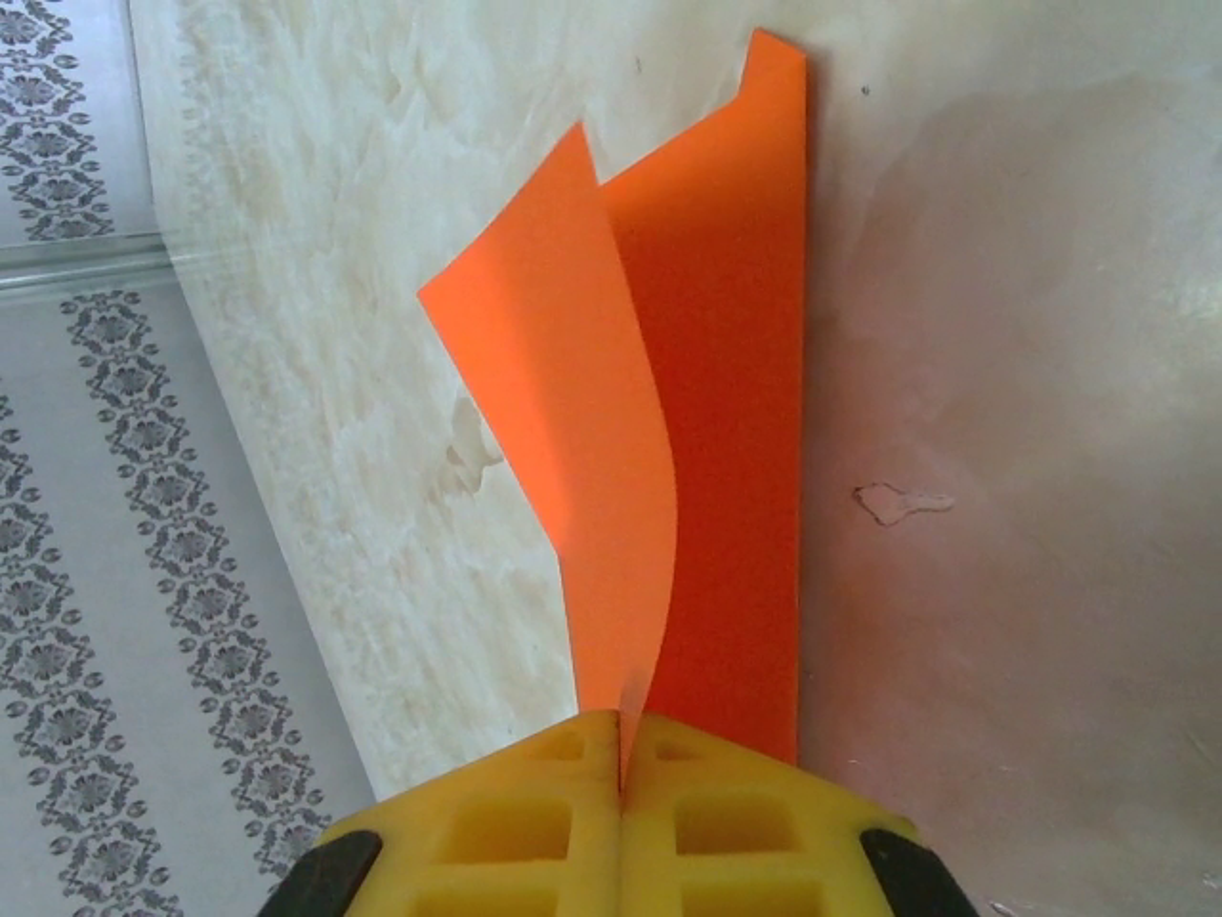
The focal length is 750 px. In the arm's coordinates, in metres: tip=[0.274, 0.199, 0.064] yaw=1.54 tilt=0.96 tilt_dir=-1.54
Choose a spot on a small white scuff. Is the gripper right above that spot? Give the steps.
Small white scuff: at (884, 501)
Spot straight below the gripper: (894, 589)
Error right in the image ≈ -0.005 m
Error up in the image ≈ 0.015 m
Image right, in the arm's axes = (cos(yaw), sin(yaw)) = (cos(1.54), sin(1.54)) = (0.031, 1.000)
Image up, in the arm's axes = (-sin(yaw), cos(yaw)) = (-1.000, 0.031)
Move = error right * image right + error up * image up = -0.005 * (0.031, 1.000) + 0.015 * (-1.000, 0.031) = (-0.015, -0.005) m
New position = tip + move = (0.274, 0.199) + (-0.015, -0.005) = (0.259, 0.194) m
Distance to move = sqrt((-0.015)^2 + (-0.005)^2) = 0.016 m
Lined up (within 0.02 m)? 0.016 < 0.02, so yes
